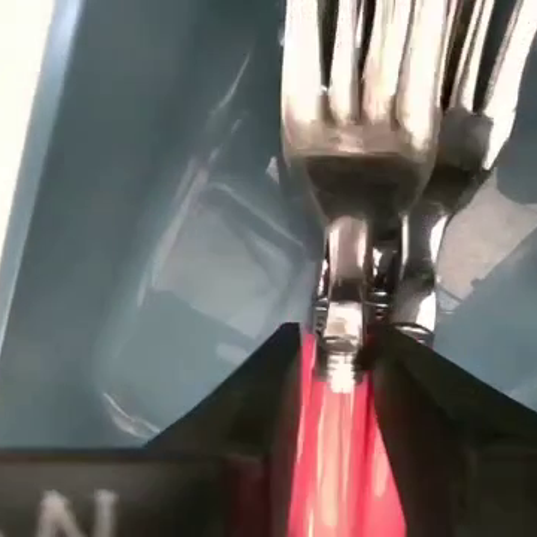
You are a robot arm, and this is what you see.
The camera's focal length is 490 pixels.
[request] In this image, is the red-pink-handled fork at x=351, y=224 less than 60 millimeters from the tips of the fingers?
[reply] Yes.
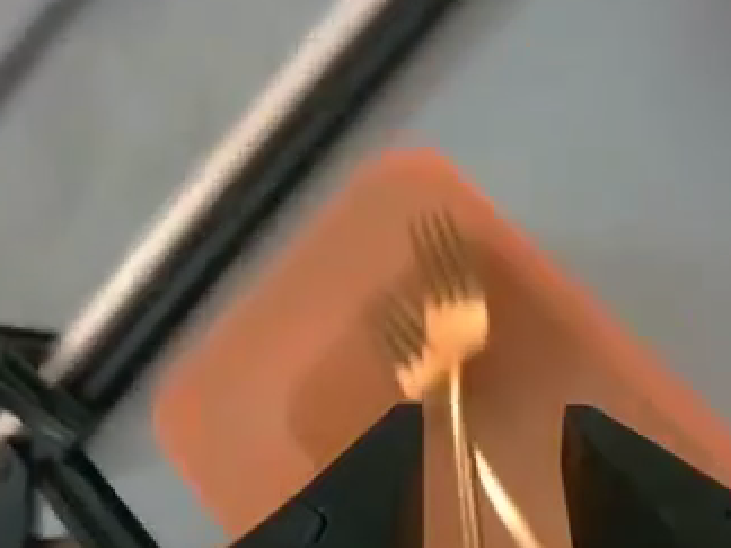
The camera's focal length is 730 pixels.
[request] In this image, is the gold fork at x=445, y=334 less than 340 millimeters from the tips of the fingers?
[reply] Yes.
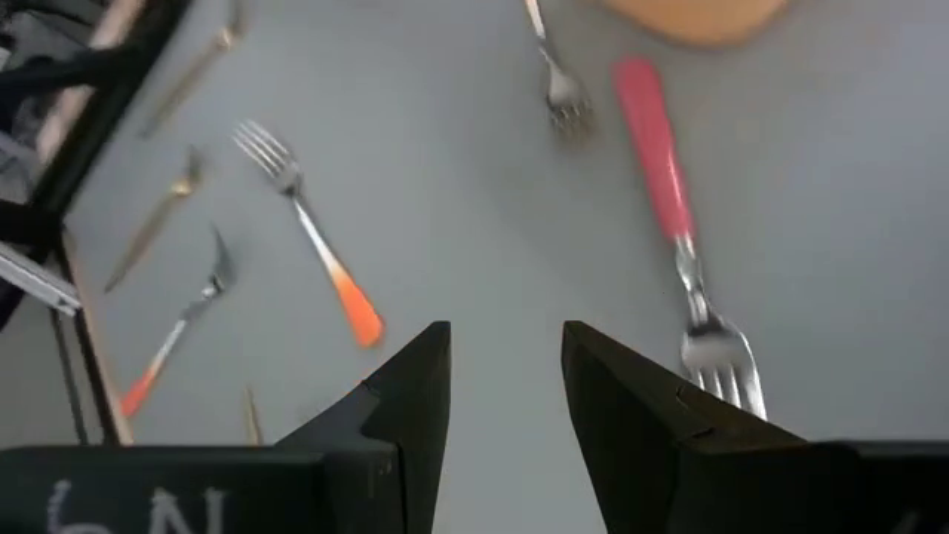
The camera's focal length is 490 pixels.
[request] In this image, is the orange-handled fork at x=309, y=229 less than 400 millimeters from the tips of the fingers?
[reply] Yes.
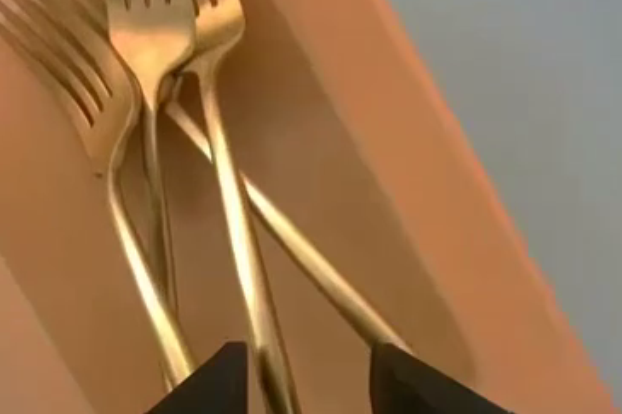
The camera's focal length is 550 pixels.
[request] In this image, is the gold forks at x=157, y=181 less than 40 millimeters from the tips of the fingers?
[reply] No.
